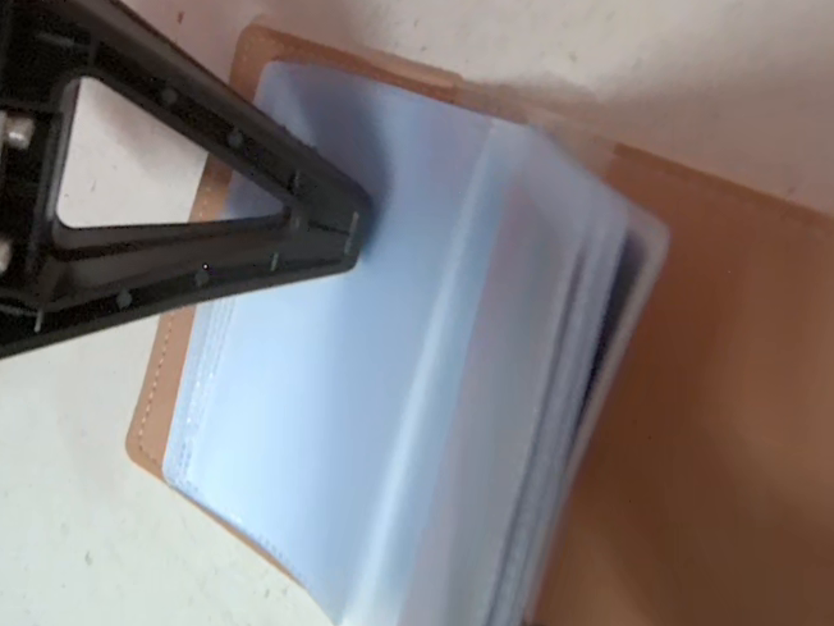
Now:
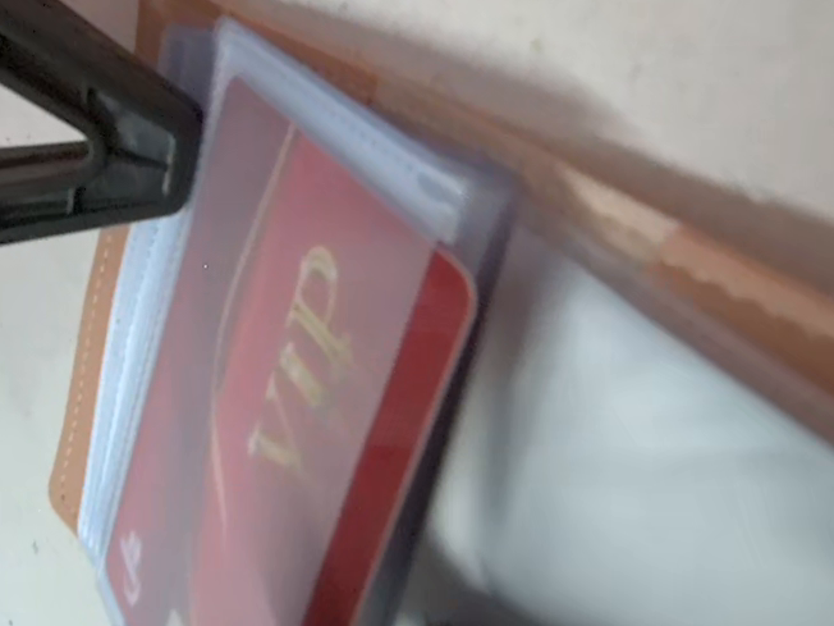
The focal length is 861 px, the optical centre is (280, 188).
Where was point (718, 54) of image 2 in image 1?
[678, 39]
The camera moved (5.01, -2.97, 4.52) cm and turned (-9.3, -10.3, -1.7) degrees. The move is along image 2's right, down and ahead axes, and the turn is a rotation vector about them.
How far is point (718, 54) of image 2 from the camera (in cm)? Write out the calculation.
Match in image 1: (678, 39)
Lens distortion: small, but non-square pixels can throw off triangulation
Depth ≈ 7.2 cm
